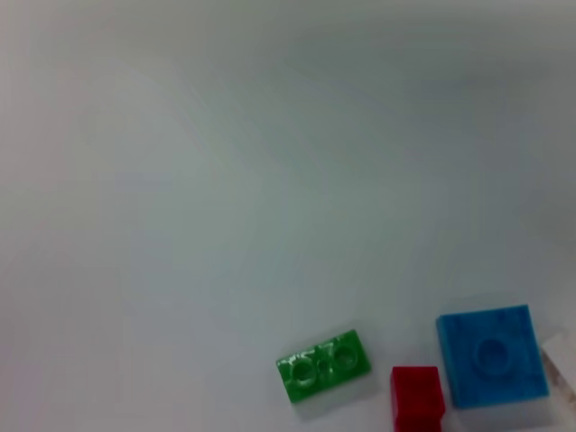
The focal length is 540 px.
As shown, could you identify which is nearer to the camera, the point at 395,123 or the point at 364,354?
the point at 364,354

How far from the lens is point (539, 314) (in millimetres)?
208

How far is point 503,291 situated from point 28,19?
0.242 metres

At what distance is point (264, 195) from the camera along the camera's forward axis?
227 millimetres

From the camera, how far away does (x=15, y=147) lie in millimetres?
238

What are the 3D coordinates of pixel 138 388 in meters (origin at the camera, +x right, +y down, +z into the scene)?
(-0.055, 0.064, 0.203)

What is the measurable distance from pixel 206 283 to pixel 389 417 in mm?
84

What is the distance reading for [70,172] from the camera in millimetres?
233

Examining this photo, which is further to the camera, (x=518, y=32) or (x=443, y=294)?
(x=518, y=32)

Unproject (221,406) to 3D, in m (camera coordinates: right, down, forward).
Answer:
(-0.024, 0.069, 0.200)

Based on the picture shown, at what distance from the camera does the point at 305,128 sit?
0.775 ft

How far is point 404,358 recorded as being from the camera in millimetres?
204

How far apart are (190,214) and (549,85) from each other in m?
0.165

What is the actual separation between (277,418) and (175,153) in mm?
115

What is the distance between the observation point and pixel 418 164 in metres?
0.229

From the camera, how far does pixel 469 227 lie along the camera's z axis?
0.721ft

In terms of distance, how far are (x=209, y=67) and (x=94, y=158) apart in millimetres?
65

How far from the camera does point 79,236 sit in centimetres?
22.3

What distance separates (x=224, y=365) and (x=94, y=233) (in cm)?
7.6

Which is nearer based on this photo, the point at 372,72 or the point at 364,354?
the point at 364,354

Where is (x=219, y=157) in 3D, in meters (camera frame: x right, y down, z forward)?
(-0.029, -0.025, 0.233)
